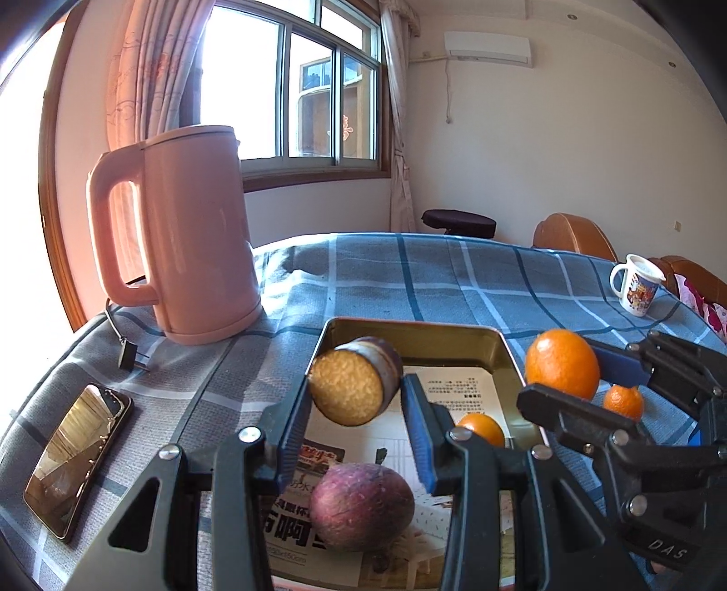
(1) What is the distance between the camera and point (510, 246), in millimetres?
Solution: 425 millimetres
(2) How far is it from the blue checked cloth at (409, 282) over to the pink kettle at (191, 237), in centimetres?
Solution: 28 centimetres
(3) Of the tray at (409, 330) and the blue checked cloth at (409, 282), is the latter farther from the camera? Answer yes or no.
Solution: Yes
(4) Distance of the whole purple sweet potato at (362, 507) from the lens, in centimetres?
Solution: 10 centimetres
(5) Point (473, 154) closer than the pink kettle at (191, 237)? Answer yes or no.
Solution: No
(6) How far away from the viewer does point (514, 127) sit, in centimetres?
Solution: 174 centimetres
